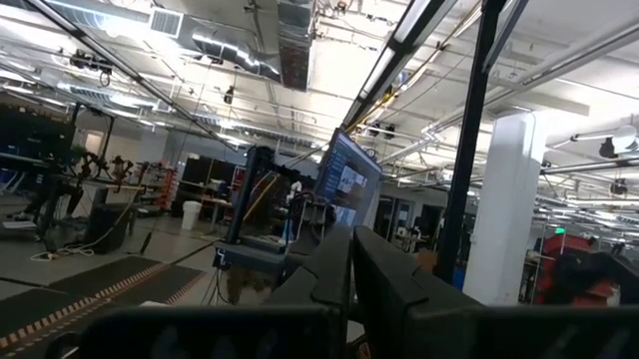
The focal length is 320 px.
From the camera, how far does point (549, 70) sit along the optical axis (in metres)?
2.698

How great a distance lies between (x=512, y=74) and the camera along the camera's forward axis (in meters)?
3.049

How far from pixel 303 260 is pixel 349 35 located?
10.014ft

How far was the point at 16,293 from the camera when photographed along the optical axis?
2.375m

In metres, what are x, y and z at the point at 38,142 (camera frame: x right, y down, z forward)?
(-3.200, -0.456, 3.601)

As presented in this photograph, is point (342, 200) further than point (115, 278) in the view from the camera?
No

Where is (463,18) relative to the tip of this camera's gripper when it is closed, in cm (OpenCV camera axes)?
(109.1, -129.8, 238.6)

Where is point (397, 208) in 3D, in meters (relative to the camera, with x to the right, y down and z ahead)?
(1.282, 0.449, 5.497)

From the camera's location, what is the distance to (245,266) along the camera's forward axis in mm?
1218

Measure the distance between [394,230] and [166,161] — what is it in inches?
159.32

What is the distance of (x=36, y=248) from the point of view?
10.893 ft

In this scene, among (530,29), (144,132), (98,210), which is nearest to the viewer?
(530,29)

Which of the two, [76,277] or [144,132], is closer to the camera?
[76,277]

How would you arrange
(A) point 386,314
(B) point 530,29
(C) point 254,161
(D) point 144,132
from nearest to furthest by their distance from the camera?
(A) point 386,314, (C) point 254,161, (B) point 530,29, (D) point 144,132

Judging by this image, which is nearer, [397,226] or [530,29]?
[530,29]

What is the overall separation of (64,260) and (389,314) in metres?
4.094

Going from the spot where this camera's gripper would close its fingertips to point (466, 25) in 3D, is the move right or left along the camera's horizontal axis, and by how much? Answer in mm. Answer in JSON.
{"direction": "right", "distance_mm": 1131}

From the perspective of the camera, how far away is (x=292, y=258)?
0.431 m

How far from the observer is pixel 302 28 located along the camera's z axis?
2.797 m

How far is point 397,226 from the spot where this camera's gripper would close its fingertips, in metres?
5.558

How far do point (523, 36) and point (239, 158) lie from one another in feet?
14.589

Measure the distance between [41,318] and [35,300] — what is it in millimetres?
294

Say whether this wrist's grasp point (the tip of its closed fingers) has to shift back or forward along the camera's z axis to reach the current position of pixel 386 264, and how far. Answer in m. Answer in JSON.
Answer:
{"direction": "back", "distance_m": 0.035}

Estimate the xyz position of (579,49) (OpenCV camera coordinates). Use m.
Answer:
(1.922, -0.996, 2.389)

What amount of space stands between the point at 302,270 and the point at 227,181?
5.794m

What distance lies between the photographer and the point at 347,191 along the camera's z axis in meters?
1.342

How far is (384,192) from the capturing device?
18.135ft
